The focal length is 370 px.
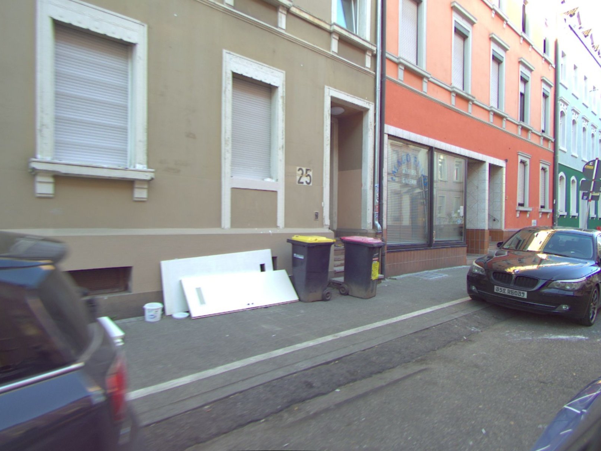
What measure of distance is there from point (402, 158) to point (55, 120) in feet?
25.3

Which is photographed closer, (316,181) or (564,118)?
(316,181)

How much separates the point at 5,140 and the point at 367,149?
22.2 feet

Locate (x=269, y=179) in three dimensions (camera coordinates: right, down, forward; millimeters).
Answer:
(-558, -788, 6616)

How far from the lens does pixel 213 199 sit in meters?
5.84

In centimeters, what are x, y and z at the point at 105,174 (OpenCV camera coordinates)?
(-250, -63, 463)

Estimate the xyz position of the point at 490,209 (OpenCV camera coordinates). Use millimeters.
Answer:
(6491, -536, 13276)

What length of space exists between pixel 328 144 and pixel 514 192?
372 inches

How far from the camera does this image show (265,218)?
654cm

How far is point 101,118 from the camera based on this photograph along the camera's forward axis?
191 inches

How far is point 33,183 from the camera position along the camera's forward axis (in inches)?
165

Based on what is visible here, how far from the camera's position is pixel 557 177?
1854 cm

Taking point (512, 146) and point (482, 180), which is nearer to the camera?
point (482, 180)

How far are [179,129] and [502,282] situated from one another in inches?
222

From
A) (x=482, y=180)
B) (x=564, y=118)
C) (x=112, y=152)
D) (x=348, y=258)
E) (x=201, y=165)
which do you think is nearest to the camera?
(x=112, y=152)

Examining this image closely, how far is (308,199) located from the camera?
7279 millimetres

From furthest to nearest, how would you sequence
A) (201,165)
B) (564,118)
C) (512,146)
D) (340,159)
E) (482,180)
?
(564,118)
(512,146)
(482,180)
(340,159)
(201,165)

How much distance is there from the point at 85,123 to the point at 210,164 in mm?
1823

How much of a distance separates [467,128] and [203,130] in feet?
30.5

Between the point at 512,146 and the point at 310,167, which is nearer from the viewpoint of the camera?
the point at 310,167

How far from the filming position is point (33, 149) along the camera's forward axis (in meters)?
4.17

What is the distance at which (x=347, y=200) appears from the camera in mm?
9086

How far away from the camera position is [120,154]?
501 cm
